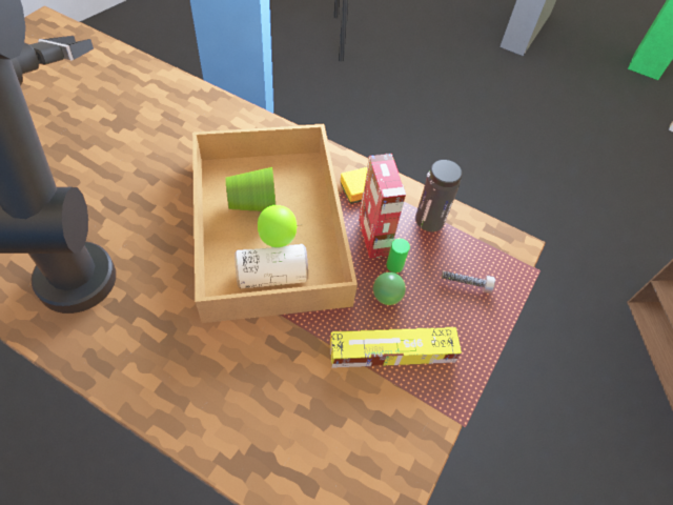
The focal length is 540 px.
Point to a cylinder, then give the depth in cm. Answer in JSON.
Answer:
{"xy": [398, 255], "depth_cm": 93.8}

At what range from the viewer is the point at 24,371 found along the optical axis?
5.723 ft

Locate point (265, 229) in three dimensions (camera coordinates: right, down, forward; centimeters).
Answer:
(-11.8, -3.8, 89.3)

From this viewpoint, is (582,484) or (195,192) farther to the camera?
(582,484)

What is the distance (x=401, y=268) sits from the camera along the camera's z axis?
979mm

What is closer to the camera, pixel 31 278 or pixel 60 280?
pixel 60 280

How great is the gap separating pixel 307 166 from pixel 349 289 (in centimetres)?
34.1

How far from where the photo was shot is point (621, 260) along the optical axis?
2.16 meters

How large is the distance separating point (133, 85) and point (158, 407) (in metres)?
0.76

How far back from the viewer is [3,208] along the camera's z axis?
0.74 m

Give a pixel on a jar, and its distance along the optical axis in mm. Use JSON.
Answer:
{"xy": [437, 195], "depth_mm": 951}

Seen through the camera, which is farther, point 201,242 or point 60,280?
point 201,242

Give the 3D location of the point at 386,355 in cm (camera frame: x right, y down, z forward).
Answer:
(7.9, 16.3, 85.2)

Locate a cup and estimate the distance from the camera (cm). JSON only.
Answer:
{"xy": [251, 190], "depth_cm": 97.7}

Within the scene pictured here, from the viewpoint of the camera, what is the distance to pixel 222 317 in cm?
89.8

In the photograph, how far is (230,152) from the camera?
1.10 meters

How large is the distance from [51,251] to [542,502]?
1539mm

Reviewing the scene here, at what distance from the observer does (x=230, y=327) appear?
2.965 feet

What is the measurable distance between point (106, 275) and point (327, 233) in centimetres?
39.7

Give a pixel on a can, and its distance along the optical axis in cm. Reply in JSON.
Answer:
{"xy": [271, 266], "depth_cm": 90.1}

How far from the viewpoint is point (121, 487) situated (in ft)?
5.16
